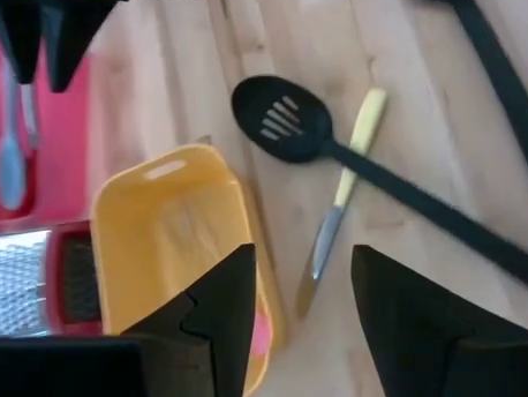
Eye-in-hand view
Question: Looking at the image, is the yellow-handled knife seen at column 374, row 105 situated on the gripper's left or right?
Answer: Right.

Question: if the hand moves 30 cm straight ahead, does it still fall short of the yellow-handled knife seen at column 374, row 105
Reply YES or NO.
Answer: NO.

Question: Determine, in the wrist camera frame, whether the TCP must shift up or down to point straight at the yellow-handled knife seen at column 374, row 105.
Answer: Up.

